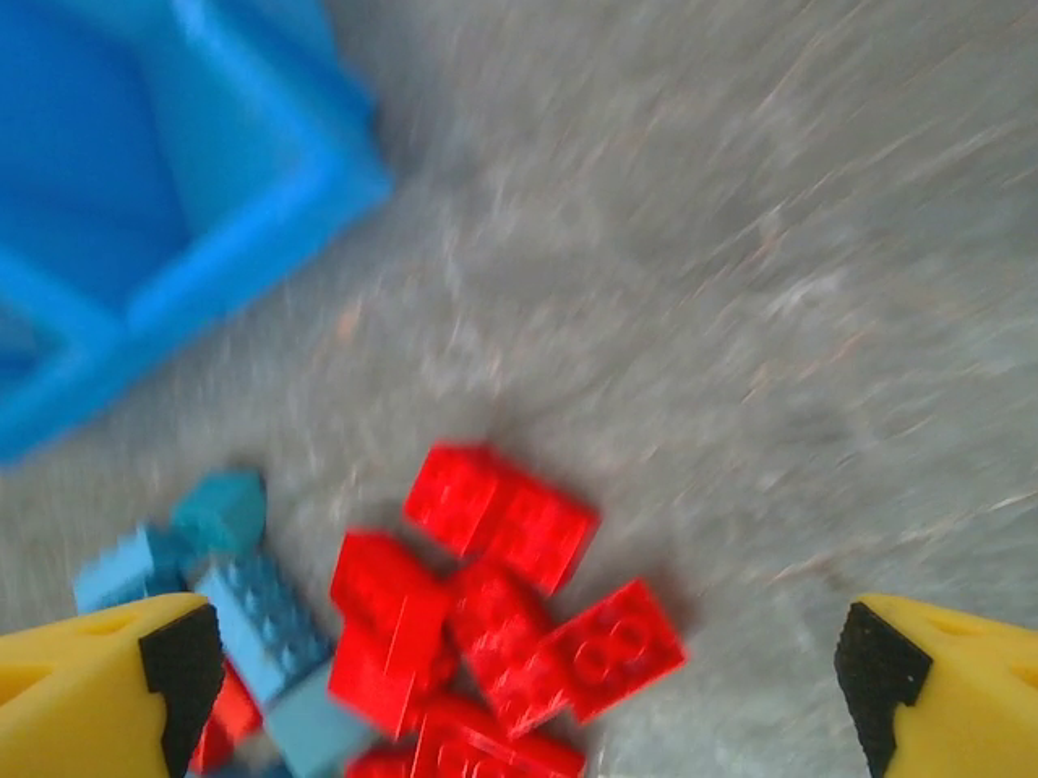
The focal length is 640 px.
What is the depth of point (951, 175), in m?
0.214
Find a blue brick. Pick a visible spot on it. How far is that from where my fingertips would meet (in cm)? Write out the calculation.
Where the fingertips would meet: at (528, 621), depth ≈ 9.3 cm
Blue brick: at (271, 639), depth ≈ 28.2 cm
Forward = object depth − fingertip depth = 28.2 − 9.3 = 18.9 cm
Right of the fingertips ≈ -11.4 cm
Down from the fingertips ≈ 7.9 cm
Distance = √(forward² + right² + down²) = √(18.9² + (-11.4)² + 7.9²) = 23.4 cm
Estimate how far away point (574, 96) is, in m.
0.273
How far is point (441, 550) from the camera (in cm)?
28.1
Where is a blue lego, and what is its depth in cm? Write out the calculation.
Position in the image: (221, 517)
Edge pixels: (218, 472), (218, 553)
Size in pixels = 553 − 472 = 81 px
Actual size ≈ 4.0 cm
Distance = focal length × actual size ÷ size in pixels = 640 × 4.0 ÷ 81 = 31.6 cm
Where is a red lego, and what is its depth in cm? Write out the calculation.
Position in the image: (621, 644)
Edge pixels: (588, 610), (636, 691)
Size in pixels = √((636 − 588)² + (691 − 610)²) = 94 px
Actual size ≈ 3.2 cm
Distance = focal length × actual size ÷ size in pixels = 640 × 3.2 ÷ 94 = 21.8 cm
